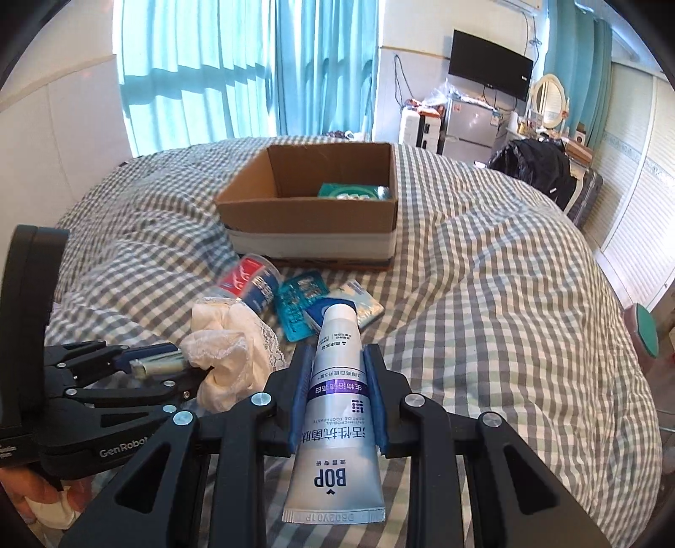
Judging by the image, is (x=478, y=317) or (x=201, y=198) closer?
(x=478, y=317)

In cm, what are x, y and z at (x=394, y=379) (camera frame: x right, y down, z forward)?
(2.1, 3.5, 8.9)

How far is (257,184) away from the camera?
0.383 m

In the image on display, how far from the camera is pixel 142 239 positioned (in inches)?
12.70

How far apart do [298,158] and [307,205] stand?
7.61 inches

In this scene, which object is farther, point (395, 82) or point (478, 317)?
point (395, 82)

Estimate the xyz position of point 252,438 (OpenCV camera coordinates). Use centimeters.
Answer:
(-2.3, 4.2, 5.9)

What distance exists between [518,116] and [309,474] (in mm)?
2425

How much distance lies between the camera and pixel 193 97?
975mm

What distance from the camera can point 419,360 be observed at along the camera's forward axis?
20.5cm

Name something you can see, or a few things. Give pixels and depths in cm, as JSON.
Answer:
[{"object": "blue-white pouch", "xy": [363, 304], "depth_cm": 27.9}, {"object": "green packet", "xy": [350, 192], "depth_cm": 32.2}, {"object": "open cardboard box", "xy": [312, 219], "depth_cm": 28.1}, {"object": "teal blister pack", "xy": [295, 308], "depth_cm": 29.7}, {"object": "white toothpaste tube", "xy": [338, 401], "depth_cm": 8.6}]

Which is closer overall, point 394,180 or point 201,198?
point 394,180

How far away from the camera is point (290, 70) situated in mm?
1665

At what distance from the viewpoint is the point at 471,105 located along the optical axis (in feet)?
4.377

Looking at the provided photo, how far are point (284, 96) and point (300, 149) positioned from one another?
209.8cm

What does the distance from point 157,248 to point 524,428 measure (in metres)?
0.454

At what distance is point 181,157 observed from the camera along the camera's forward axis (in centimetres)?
64.1

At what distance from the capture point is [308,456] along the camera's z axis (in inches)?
2.69
